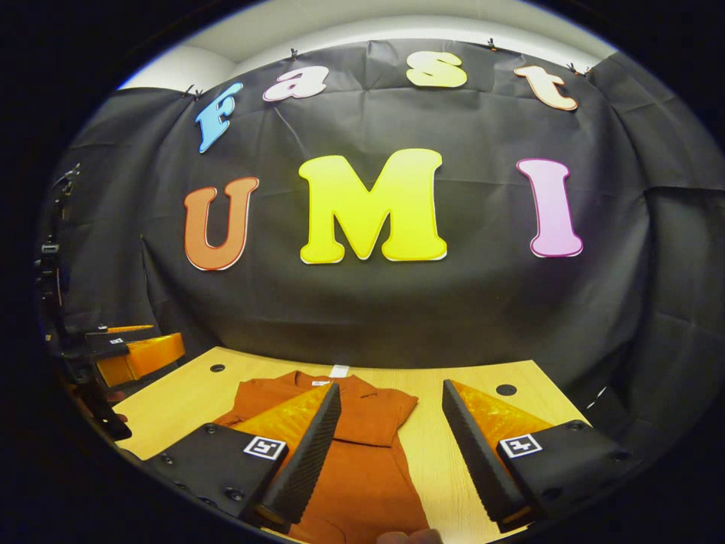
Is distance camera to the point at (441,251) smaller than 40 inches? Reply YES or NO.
YES
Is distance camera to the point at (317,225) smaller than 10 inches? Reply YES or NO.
NO
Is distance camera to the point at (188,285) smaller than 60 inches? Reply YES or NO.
YES
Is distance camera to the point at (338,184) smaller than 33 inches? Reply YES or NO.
YES
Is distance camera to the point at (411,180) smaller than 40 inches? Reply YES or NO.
YES
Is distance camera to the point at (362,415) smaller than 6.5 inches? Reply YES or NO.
NO
